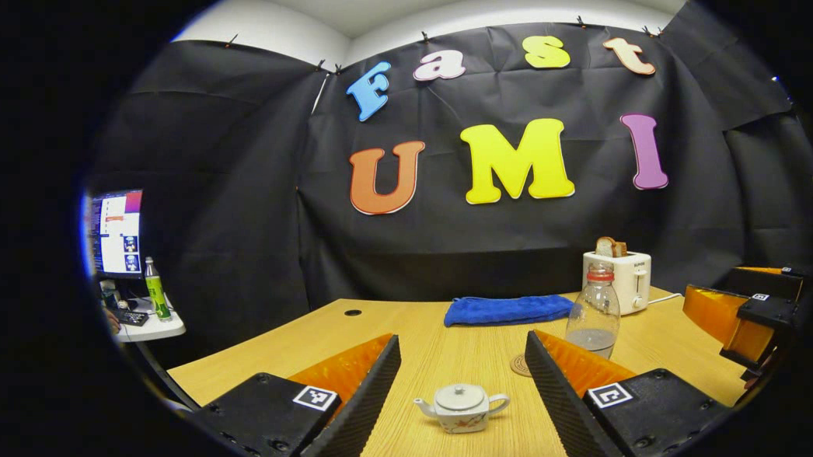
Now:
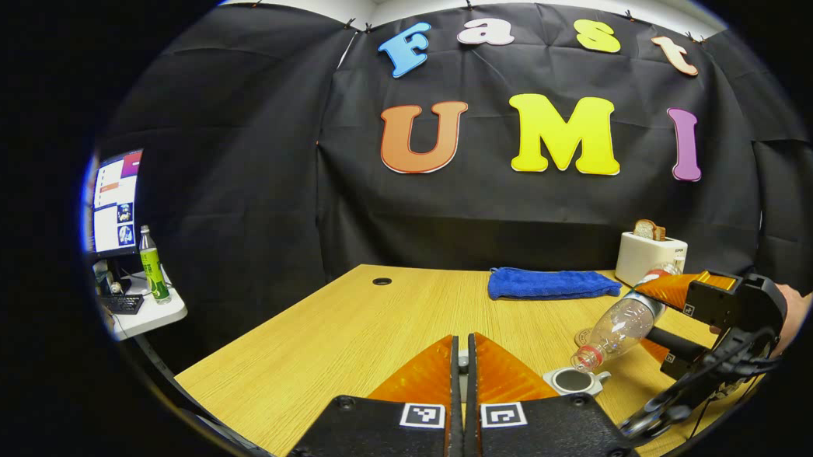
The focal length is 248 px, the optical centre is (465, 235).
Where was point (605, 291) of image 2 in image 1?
[562, 313]
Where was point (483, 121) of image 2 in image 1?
[438, 158]
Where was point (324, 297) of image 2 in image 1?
[300, 326]
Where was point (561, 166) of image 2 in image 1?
[514, 194]
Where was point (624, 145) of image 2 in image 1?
[578, 163]
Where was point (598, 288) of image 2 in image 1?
[554, 311]
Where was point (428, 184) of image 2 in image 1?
[393, 224]
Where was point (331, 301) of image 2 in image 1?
[304, 329]
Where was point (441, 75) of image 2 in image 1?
[400, 116]
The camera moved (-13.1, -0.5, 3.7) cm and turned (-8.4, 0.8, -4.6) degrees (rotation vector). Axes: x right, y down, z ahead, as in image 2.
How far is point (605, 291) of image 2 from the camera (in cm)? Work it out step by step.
In image 1: (562, 313)
Lens distortion: too large to triangulate
Depth: about 52.7 cm
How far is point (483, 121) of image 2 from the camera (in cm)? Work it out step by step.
In image 1: (438, 158)
Lens distortion: too large to triangulate
Depth: about 71.3 cm
